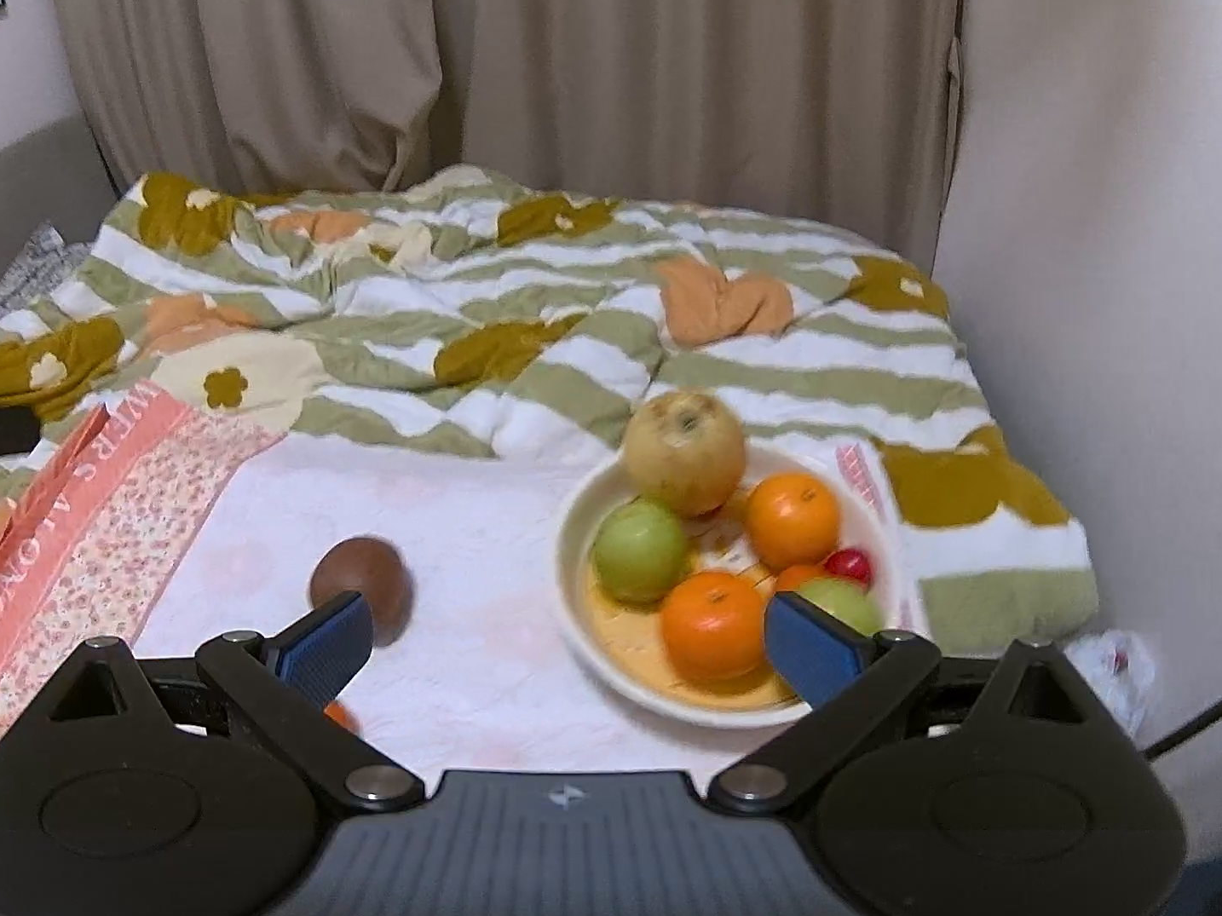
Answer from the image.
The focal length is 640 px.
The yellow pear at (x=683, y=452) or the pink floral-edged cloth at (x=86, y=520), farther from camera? Farther: the pink floral-edged cloth
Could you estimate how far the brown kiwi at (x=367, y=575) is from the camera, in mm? Roughly 325 millimetres from the viewpoint.
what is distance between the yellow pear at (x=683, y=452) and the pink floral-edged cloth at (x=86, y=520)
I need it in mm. roughly 447 millimetres
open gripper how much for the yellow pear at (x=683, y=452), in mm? 71 millimetres, roughly.
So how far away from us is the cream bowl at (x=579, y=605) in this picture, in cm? Depth: 33.4 centimetres.
